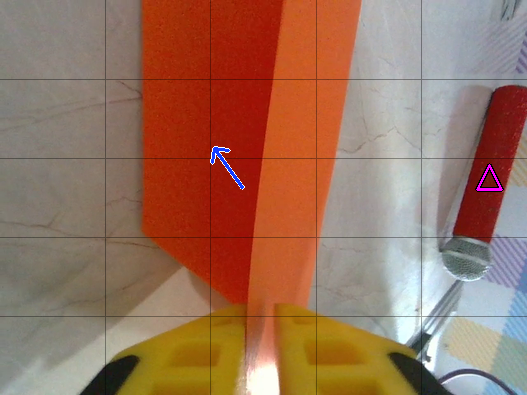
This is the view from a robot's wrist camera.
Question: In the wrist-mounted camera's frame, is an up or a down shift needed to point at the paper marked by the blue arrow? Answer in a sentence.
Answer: For the jaws to point directly at the paper marked by the blue arrow, the camera frame direction is up.

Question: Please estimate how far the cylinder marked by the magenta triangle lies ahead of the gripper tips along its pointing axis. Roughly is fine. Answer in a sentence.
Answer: The fingertips would draw level with the cylinder marked by the magenta triangle after a forward move of 273 millimetres.

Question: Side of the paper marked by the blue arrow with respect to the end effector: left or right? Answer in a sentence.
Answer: To bring the tool in line with the paper marked by the blue arrow, nudge it left.

